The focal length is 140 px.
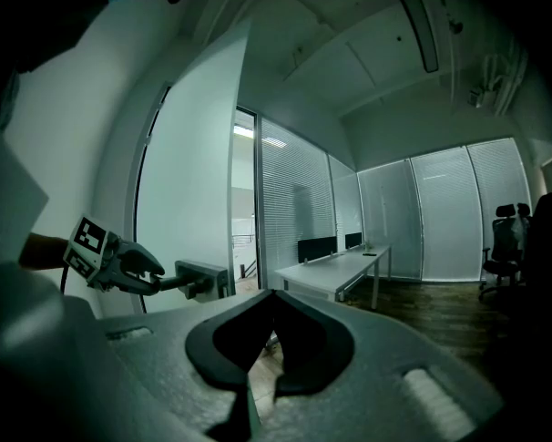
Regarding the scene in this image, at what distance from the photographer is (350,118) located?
2589 millimetres

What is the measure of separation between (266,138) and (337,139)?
1.767 m

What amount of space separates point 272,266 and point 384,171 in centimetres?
280.9

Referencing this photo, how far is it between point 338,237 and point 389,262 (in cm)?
131.3

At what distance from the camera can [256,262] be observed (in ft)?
3.677

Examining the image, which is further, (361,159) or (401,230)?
(361,159)

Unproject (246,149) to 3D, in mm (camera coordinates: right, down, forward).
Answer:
(-267, -640, 1141)

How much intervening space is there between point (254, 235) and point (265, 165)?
665mm

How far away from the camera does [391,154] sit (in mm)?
2041

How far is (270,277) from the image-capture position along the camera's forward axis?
117.9 centimetres

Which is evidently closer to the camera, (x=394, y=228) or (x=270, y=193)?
(x=270, y=193)

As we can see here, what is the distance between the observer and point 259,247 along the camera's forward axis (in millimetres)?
1125

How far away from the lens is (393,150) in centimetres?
200.4

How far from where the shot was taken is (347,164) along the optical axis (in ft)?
7.859

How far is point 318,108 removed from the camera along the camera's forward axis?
202.6 centimetres

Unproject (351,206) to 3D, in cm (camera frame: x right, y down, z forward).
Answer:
(136.6, -26.3, 230.9)

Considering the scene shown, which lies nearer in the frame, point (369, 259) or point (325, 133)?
point (369, 259)
